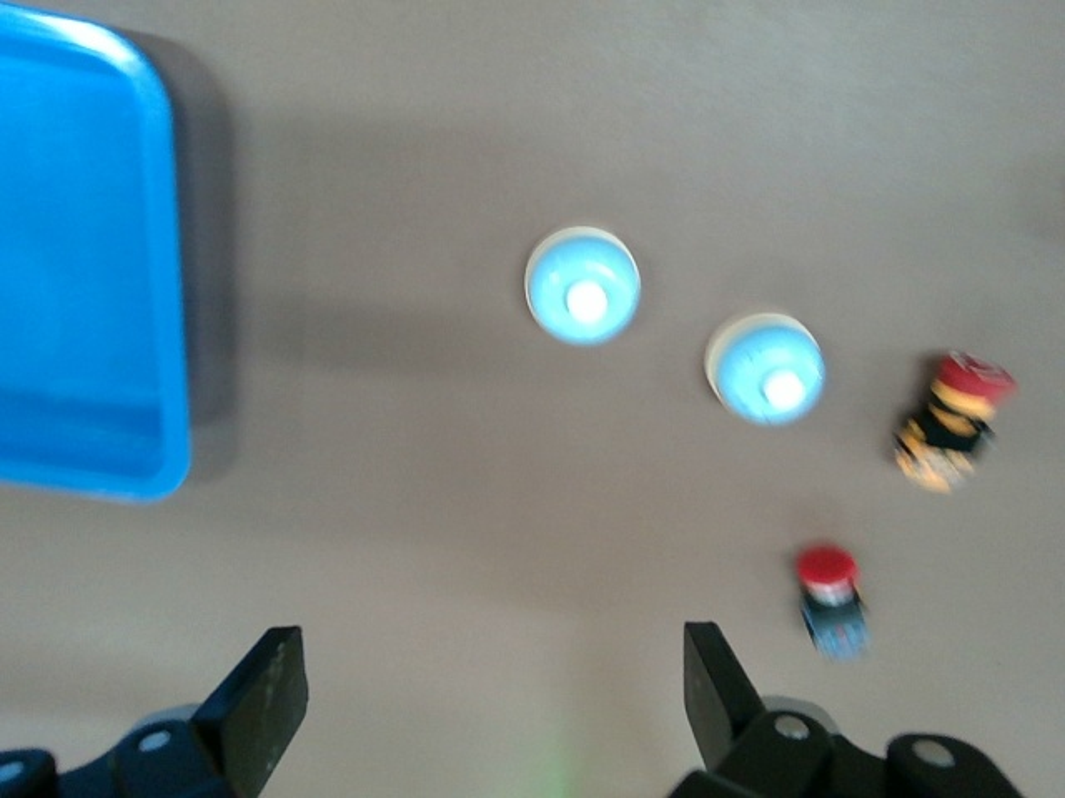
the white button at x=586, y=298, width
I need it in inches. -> 0.8 inches
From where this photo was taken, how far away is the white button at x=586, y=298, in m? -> 0.330 metres
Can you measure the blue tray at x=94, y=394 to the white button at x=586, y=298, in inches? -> 12.4 inches
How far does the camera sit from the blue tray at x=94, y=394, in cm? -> 39.9 centimetres
